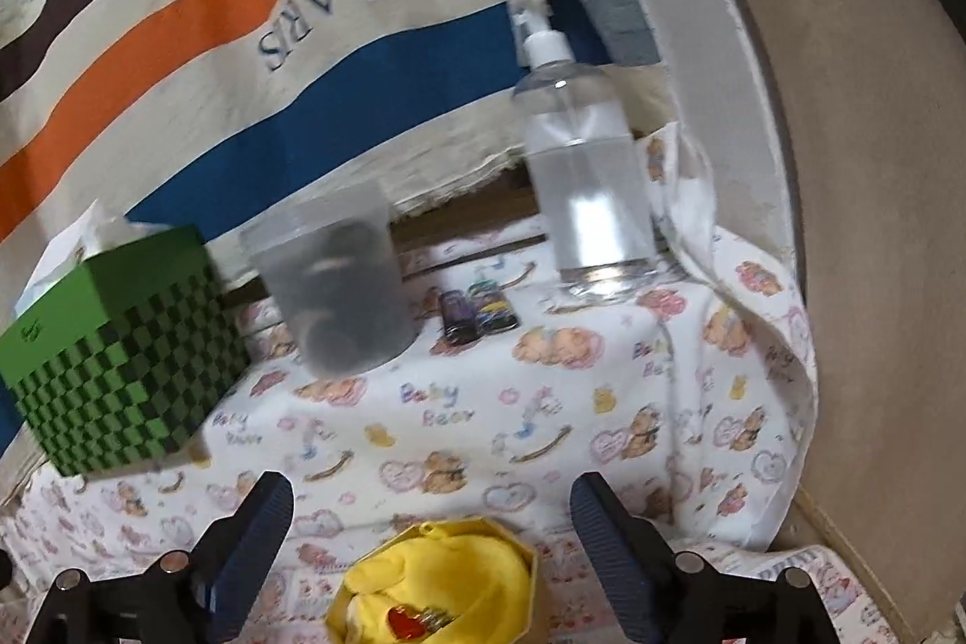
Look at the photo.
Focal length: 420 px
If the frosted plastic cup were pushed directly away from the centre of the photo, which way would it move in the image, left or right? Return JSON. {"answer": "left"}
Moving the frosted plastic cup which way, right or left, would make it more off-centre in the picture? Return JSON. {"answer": "left"}
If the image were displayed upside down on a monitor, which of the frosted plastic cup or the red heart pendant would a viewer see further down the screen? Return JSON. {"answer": "the frosted plastic cup"}
